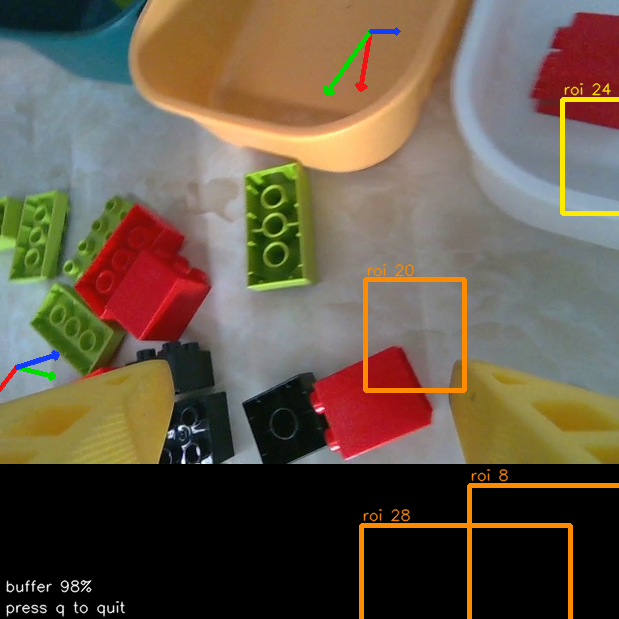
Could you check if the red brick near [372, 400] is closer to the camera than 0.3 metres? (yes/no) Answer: Yes.
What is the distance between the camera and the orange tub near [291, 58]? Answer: 0.247 metres.
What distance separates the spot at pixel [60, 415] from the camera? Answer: 0.070 metres.
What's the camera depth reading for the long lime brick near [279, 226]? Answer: 0.206 metres.
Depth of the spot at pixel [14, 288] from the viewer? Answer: 0.276 metres.
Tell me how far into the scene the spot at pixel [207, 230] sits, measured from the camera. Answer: 0.237 metres.
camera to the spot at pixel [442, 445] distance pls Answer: 0.166 metres.
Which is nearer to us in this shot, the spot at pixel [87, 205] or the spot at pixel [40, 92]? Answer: The spot at pixel [87, 205].
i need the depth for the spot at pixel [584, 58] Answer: 0.159 metres.
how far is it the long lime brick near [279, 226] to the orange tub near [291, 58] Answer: 0.117 metres.
